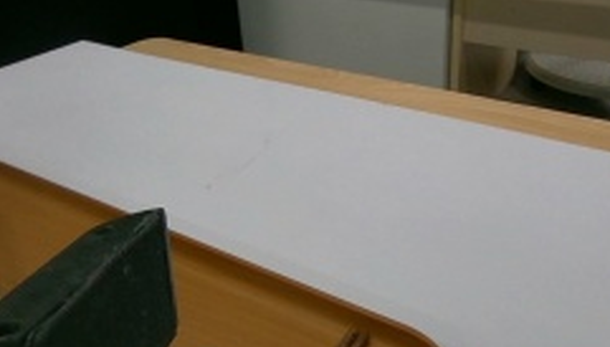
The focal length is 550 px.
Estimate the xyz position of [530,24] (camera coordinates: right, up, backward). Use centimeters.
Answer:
(55.9, 37.1, -132.1)

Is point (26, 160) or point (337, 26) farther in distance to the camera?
point (337, 26)

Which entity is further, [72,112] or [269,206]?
[72,112]

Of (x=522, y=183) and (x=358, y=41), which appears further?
(x=358, y=41)

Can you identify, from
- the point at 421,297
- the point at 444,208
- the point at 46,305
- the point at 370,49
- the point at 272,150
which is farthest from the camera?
the point at 370,49

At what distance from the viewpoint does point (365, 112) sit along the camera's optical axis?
0.444 metres

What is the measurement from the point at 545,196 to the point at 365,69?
135.1cm

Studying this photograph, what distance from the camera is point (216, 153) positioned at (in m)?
0.407

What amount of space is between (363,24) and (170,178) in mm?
1281

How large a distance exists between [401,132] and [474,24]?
1.125 metres

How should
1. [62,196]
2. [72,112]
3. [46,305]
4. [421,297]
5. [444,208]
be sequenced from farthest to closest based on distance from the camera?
[72,112] > [62,196] > [444,208] > [421,297] > [46,305]

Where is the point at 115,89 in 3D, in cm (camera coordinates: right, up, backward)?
(-17.2, 7.6, -53.3)

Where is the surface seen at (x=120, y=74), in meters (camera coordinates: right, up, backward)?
(-0.179, 0.096, -0.568)

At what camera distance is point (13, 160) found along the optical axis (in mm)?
427

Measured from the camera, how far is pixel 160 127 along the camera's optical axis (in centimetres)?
45.5

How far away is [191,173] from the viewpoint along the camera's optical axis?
0.386 m

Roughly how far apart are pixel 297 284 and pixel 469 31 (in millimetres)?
1320

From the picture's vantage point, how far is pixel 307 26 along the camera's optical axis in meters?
1.690

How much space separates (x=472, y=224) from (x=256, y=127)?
0.646ft

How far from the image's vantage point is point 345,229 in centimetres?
31.3

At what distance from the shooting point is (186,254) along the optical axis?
298 millimetres

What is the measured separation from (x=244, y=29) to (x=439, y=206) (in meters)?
1.628

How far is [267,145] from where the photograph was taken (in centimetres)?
41.0
